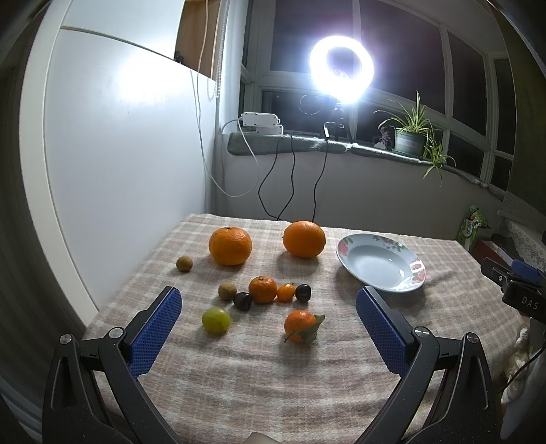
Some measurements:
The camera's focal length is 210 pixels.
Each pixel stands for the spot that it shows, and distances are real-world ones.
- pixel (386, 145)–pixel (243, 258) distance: 1.396 m
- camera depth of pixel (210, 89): 0.561 m
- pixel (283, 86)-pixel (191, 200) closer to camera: Pixel (191, 200)
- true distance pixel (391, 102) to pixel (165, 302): 1.698 m
